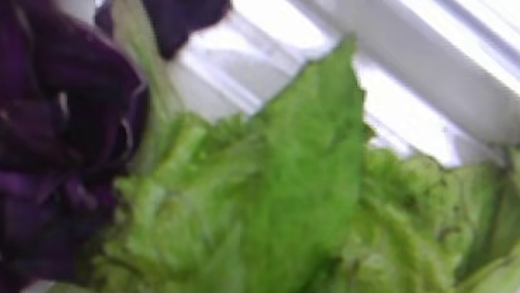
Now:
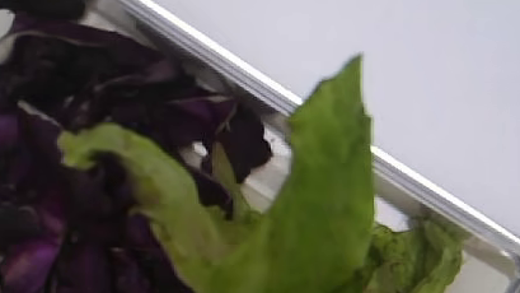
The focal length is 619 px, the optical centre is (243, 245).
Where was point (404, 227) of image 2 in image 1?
[465, 158]
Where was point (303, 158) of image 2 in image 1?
moved
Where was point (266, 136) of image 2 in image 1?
out of view
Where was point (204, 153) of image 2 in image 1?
out of view
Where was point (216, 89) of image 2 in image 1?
out of view
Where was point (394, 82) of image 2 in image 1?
out of view
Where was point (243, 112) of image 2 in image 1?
out of view
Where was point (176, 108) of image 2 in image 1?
out of view
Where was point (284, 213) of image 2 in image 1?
moved
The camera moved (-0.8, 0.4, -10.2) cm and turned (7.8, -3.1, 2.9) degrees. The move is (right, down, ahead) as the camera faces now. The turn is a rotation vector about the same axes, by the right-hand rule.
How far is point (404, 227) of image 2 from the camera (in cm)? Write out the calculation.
In image 1: (465, 158)
Lens distortion: small
Without the rotation = (465, 158) rotated by (-7.8, 3.1, -2.9) degrees = (498, 230)
Parallax in x = 498 − 404 = 94 px
Pixels from centre = 498 − 243 = 255 px
Depth = (focal length × move right − pixels from centre × move ahead) / parallax = (619 × (-0.8) − 255 × (-10.2)) / 94 = (-495.2 − (-2601)) / 94 = 2105.8 / 94 = 22.4 cm
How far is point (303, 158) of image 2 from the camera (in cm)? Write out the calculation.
In image 1: it moved, so can't triangulate
Depth by eye ≈ 10.1 cm
